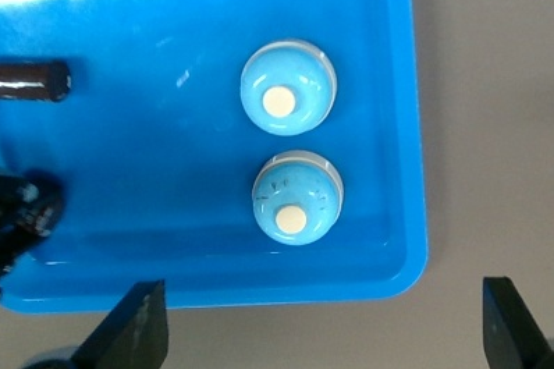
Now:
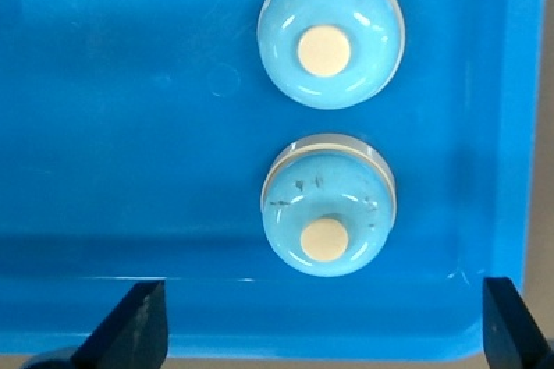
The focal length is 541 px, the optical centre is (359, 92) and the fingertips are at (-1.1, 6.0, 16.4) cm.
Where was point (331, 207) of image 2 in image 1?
[293, 199]
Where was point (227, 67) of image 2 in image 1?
[224, 112]
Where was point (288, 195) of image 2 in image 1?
[267, 193]
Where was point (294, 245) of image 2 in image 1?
[273, 225]
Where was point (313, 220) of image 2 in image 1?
[283, 208]
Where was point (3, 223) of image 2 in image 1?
[83, 225]
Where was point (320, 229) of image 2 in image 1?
[288, 213]
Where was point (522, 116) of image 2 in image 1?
[411, 130]
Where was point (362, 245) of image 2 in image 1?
[318, 222]
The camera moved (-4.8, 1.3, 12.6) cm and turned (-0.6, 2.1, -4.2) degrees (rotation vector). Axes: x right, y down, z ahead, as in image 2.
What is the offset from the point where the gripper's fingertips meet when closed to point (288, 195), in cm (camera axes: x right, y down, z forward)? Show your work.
Same point in image 1: (267, 193)
Lens distortion: small
With the camera's turn undone = (267, 193) rotated by (0.6, -2.1, 4.2) degrees = (240, 180)
Disparity in x = 240 - 288 = -48 px
Pixels from centre = 240 - 359 = -119 px
Depth = (focal length · move right - pixels from centre · move ahead) / disparity = (541 · (-4.8) - (-119) · 12.6) / (-48) = (-2596.8 - (-1499.4)) / (-48) = -1097.4 / (-48) = 22.9 cm
Right of the camera = (x - centre x) · depth / focal length = (288 - 359) · 22.9 / 541 = -3.0 cm
Down from the camera = (y - centre y) · depth / focal length = (195 - 92) · 22.9 / 541 = 4.4 cm
From the fingertips = (right, down, depth) - fingertips = (-3.0, 4.4, 22.9) - (-1.1, 6.0, 16.4) = (-1.9, -1.6, 6.5) cm
Would closing now pinch that exact spot? no
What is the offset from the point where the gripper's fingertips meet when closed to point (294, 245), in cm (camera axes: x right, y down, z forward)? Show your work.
Same point in image 1: (273, 225)
Lens distortion: small
With the camera's turn undone = (273, 225) rotated by (0.6, -2.1, 4.2) degrees = (243, 212)
Disparity in x = 243 - 294 = -51 px
Pixels from centre = 243 - 359 = -116 px
Depth = (focal length · move right - pixels from centre · move ahead) / disparity = (541 · (-4.8) - (-116) · 12.6) / (-51) = (-2596.8 - (-1461.6)) / (-51) = -1135.2 / (-51) = 22.3 cm
Right of the camera = (x - centre x) · depth / focal length = (294 - 359) · 22.3 / 541 = -2.7 cm
Down from the camera = (y - centre y) · depth / focal length = (245 - 92) · 22.3 / 541 = 6.3 cm
From the fingertips = (right, down, depth) - fingertips = (-2.7, 6.3, 22.3) - (-1.1, 6.0, 16.4) = (-1.6, 0.3, 5.9) cm
Would closing now pinch that exact spot? no
